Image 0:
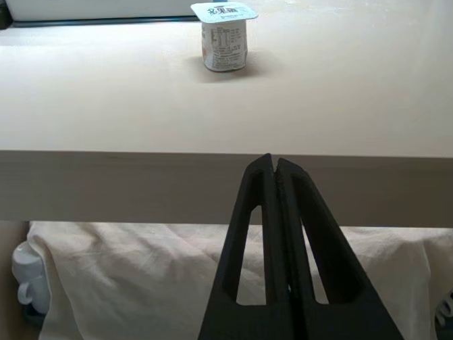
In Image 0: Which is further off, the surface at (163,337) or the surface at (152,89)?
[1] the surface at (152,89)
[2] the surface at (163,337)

[2] the surface at (163,337)

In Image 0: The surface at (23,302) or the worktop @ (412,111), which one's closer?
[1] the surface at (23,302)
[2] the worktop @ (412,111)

[2] the worktop @ (412,111)

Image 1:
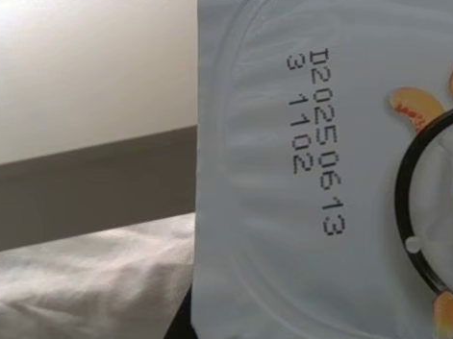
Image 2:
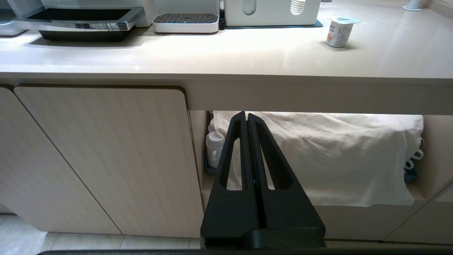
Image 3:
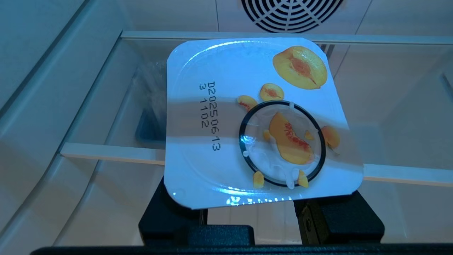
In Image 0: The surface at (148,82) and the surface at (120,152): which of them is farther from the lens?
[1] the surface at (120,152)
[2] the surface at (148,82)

[2] the surface at (148,82)

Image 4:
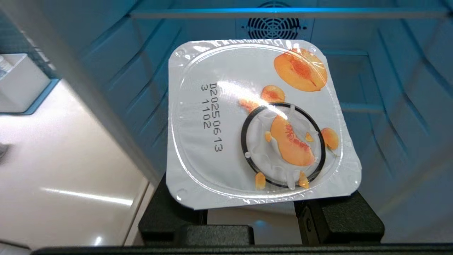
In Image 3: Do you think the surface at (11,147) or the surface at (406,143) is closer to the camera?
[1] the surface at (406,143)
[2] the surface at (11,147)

[2] the surface at (11,147)

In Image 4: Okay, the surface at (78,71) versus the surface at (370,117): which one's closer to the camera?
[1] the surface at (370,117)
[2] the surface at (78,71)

[2] the surface at (78,71)

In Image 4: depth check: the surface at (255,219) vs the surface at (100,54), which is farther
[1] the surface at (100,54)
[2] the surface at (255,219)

[2] the surface at (255,219)

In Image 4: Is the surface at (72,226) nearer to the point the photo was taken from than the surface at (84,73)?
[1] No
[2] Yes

[1] No

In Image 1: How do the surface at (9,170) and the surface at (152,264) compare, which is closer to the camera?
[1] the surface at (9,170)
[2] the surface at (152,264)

[1] the surface at (9,170)

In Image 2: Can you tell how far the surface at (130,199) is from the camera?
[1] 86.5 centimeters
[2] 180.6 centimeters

[1] 86.5 centimeters

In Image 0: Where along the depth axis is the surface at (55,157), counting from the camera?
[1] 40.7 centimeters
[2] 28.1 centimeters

[1] 40.7 centimeters

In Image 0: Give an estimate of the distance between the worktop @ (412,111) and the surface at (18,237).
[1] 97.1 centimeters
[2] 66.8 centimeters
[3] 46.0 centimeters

[2] 66.8 centimeters

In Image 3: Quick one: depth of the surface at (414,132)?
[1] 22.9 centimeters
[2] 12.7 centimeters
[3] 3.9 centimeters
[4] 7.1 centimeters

[1] 22.9 centimeters

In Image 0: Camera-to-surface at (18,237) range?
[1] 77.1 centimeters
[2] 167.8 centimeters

[1] 77.1 centimeters

